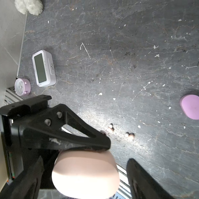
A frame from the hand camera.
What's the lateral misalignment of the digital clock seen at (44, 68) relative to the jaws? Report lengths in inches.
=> left by 6.5 in
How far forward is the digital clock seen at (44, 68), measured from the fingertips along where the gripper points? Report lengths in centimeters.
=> approx. 40.8 cm
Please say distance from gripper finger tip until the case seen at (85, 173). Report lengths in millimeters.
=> approx. 7 mm
